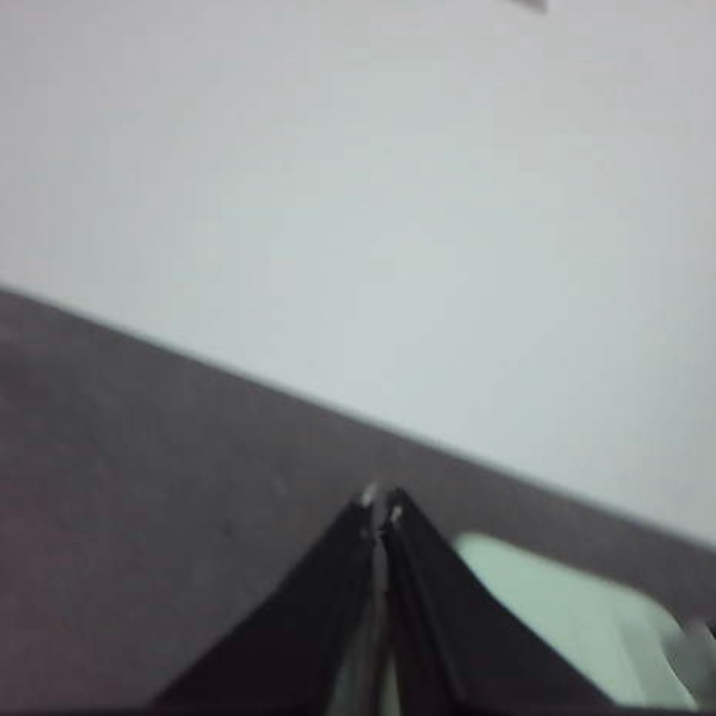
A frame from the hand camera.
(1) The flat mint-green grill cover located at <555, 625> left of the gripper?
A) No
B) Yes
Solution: A)
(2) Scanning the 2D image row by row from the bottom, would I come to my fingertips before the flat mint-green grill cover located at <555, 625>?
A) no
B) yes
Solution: A)
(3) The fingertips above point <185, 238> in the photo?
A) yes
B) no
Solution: B)
